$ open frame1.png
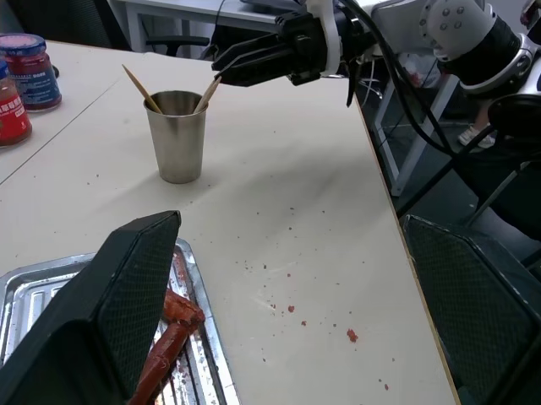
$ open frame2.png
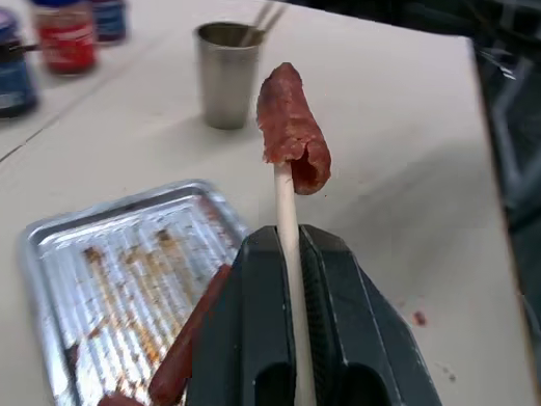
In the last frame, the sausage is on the left.
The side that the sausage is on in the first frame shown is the left.
